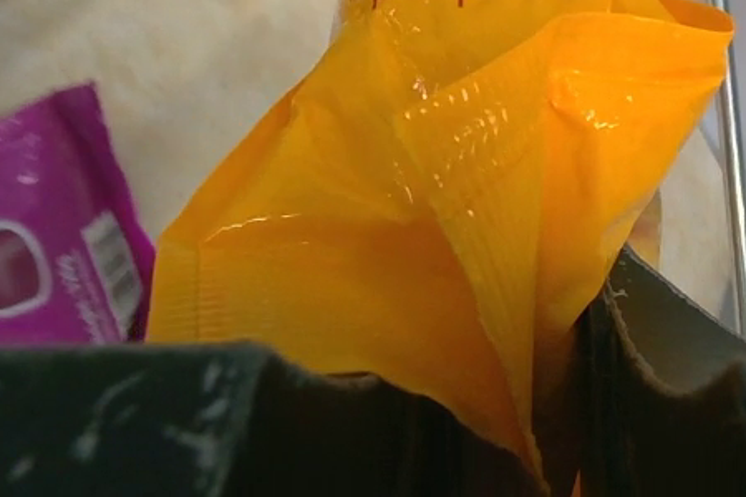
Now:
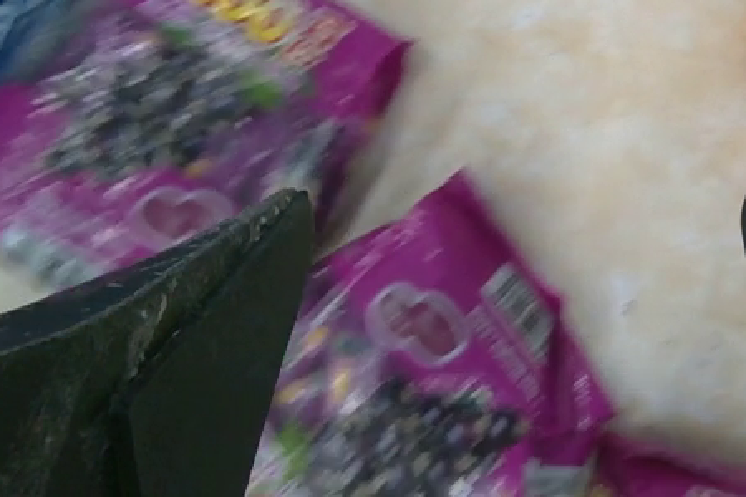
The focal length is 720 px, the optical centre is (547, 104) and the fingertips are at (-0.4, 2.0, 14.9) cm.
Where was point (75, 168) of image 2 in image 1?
out of view
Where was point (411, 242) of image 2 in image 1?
out of view
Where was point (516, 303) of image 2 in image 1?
[115, 260]
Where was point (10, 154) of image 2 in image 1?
out of view
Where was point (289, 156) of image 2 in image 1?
out of view
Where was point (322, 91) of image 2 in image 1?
out of view
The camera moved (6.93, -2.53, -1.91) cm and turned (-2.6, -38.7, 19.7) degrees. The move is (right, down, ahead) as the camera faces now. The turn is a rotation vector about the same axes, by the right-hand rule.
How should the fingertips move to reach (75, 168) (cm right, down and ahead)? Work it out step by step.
Same point in image 1: out of view, so can't triangulate
Depth ≈ 28.3 cm
Right of the camera ≈ -18.8 cm
Down from the camera ≈ 2.6 cm
Offset = (right, down, depth) - fingertips = (-18.8, 2.6, 28.3) - (-0.4, 2.0, 14.9) = (-18.4, 0.6, 13.4) cm
Between the fingers? no
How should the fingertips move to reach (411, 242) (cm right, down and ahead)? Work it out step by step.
Same point in image 1: out of view, so can't triangulate
Depth ≈ 28.8 cm
Right of the camera = (x - centre x) * depth / focal length = (411 - 547) * 28.8 / 720 = -5.4 cm
Down from the camera = (y - centre y) * depth / focal length = (242 - 104) * 28.8 / 720 = 5.5 cm
Offset = (right, down, depth) - fingertips = (-5.4, 5.5, 28.8) - (-0.4, 2.0, 14.9) = (-5.0, 3.5, 13.9) cm
Between the fingers? no
